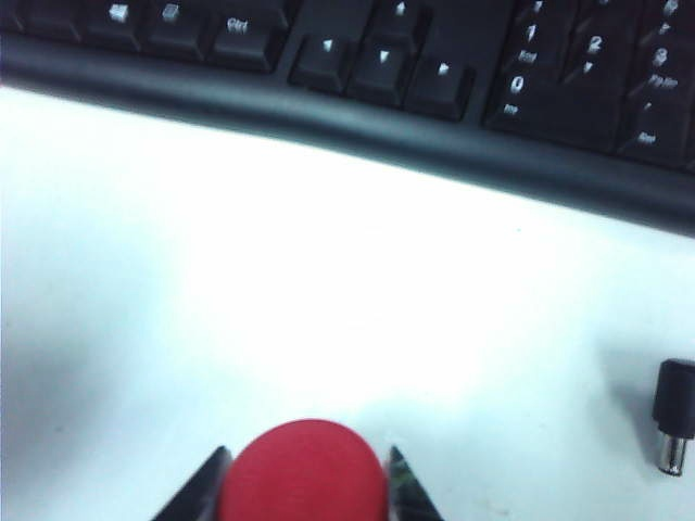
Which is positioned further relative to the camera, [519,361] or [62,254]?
[62,254]

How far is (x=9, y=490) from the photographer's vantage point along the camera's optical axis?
0.439 ft

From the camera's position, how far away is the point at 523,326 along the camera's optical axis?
0.469 feet

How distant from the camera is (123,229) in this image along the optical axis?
164mm

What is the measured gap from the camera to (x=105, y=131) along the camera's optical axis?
0.181 meters

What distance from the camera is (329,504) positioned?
0.089m

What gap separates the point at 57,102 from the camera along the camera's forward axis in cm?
18.8

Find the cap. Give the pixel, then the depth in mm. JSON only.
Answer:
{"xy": [305, 472], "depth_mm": 93}

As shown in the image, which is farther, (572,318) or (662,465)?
(572,318)

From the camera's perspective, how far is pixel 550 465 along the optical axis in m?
0.128

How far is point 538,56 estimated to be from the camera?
0.496 feet

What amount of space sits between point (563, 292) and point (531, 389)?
0.031 m

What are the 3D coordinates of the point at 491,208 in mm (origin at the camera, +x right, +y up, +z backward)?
(44, 16, -159)

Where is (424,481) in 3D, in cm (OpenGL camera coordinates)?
(1.8, -5.8, -12.9)

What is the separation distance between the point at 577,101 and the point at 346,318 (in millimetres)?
93

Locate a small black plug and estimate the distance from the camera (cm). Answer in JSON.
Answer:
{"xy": [673, 429], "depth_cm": 11.8}

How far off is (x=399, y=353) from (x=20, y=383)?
0.366 ft

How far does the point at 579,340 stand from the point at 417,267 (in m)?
0.050
